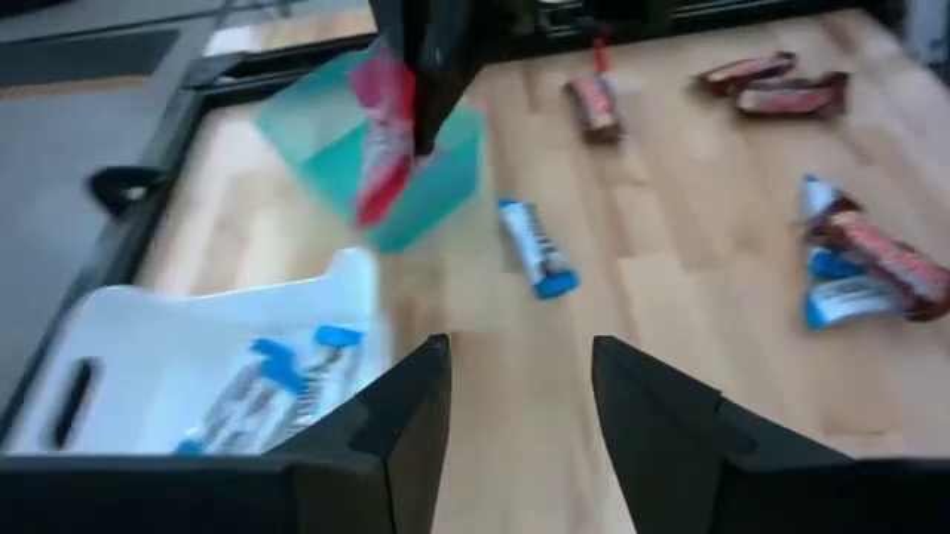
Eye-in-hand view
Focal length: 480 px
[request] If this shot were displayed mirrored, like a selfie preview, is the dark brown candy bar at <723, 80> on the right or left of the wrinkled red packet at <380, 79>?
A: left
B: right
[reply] A
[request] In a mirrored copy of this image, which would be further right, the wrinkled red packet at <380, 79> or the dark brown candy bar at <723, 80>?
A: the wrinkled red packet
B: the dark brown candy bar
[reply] A
